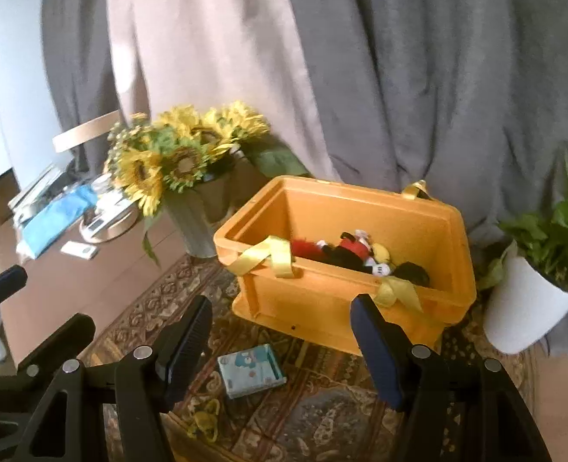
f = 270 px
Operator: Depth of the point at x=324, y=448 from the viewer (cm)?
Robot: The camera sees the point at x=324, y=448 at a depth of 21.7 cm.
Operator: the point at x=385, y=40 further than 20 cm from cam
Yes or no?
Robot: yes
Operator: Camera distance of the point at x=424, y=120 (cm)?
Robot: In camera coordinates, the point at x=424, y=120 has a depth of 33.2 cm.
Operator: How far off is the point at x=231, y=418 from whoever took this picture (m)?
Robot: Looking through the camera, the point at x=231, y=418 is about 0.252 m away.
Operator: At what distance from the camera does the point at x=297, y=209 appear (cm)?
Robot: In camera coordinates, the point at x=297, y=209 has a depth of 44.1 cm.
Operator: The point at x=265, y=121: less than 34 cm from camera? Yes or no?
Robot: no
